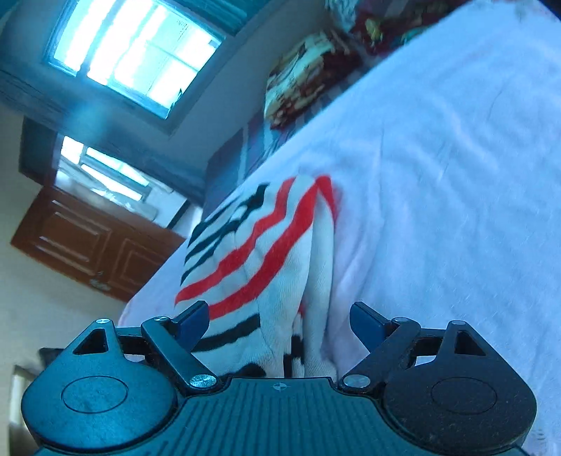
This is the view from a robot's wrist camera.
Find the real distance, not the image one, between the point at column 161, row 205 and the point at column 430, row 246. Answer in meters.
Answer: About 4.1 m.
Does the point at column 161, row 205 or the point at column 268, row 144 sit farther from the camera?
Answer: The point at column 161, row 205.
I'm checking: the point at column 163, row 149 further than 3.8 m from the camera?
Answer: No.
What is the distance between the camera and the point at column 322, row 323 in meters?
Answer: About 0.2 m.
